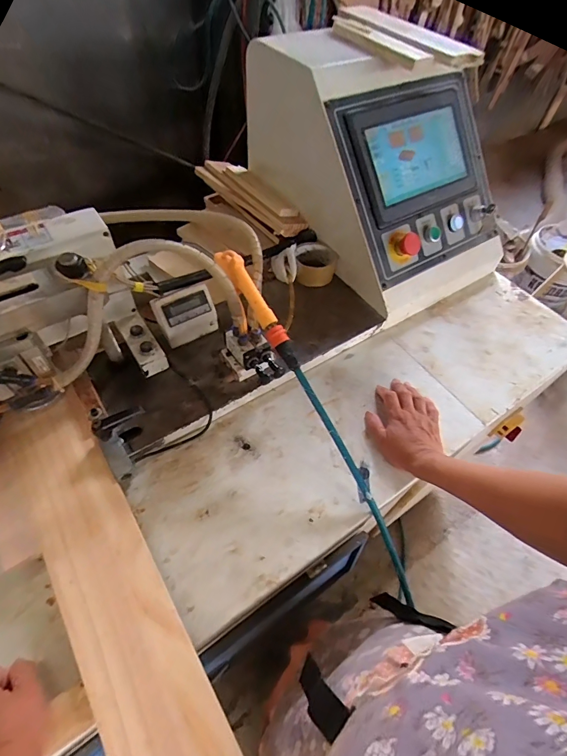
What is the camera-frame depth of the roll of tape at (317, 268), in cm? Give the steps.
Edges: (317, 242), (317, 288)
Physical span parallel to the image plane ≈ 8.9 cm
Span in the image = 288 − 242 = 46 px
Focal length ≈ 380 px
Depth = focal length × physical span / span in the image = 380 × 8.9 / 46 = 73.5 cm
